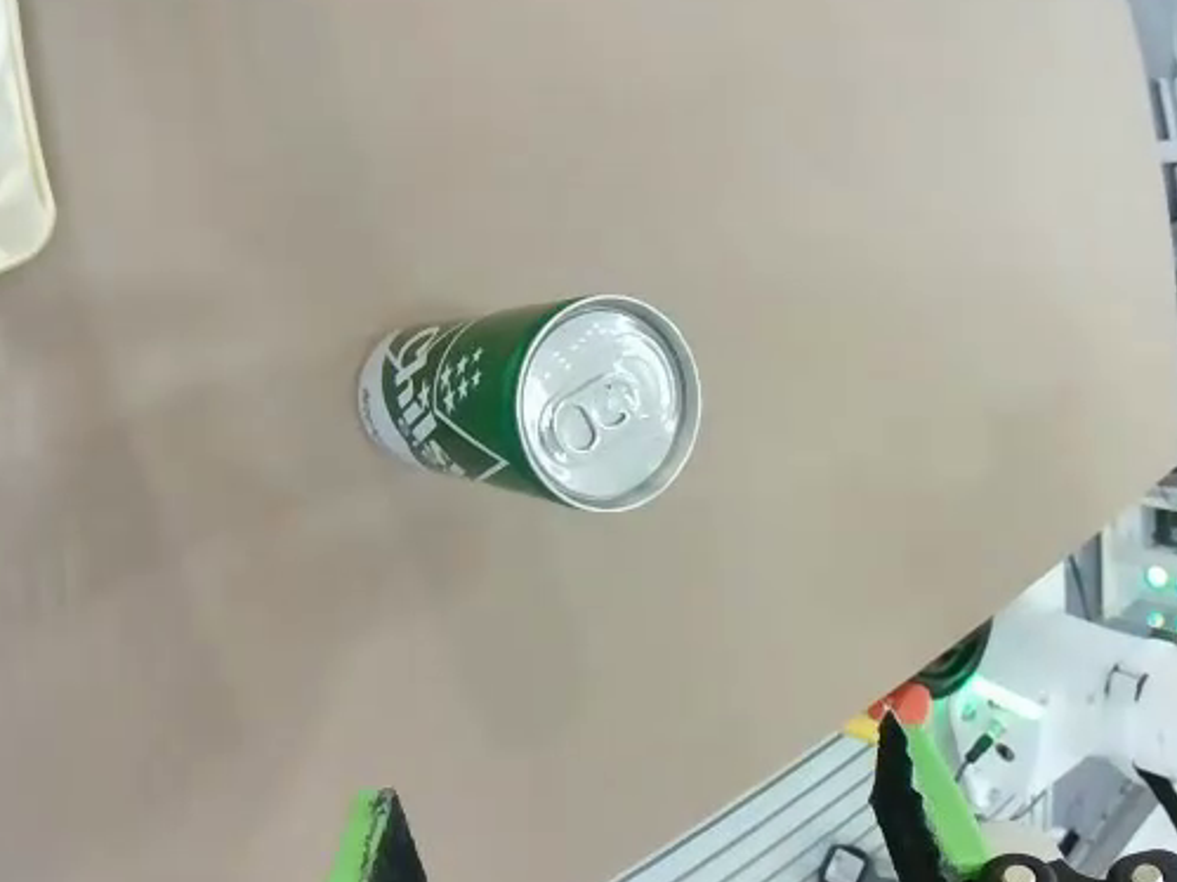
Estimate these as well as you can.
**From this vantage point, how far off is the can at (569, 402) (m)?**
Around 0.198 m.

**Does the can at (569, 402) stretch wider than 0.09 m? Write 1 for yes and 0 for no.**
0

